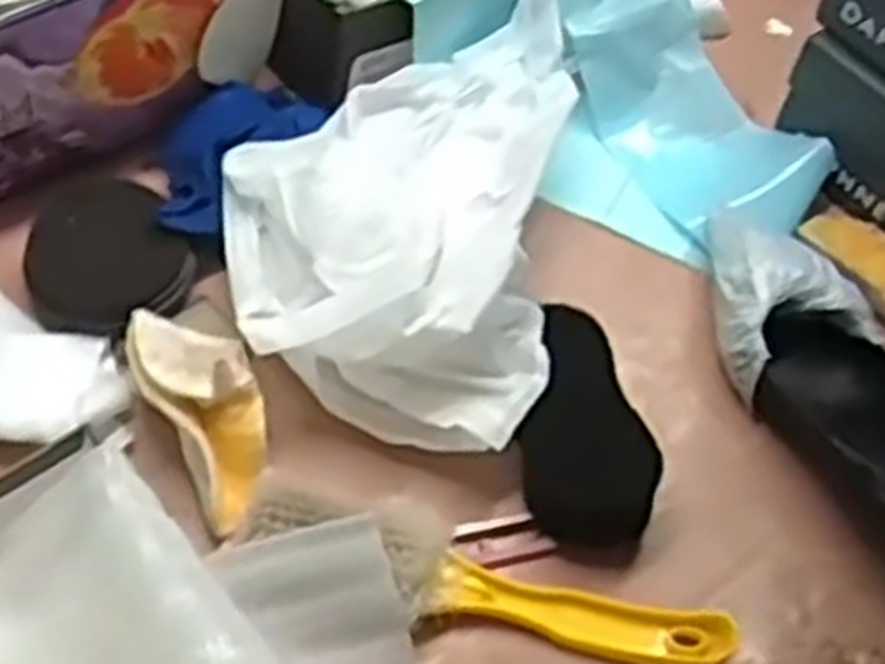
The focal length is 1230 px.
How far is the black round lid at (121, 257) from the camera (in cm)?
68.7
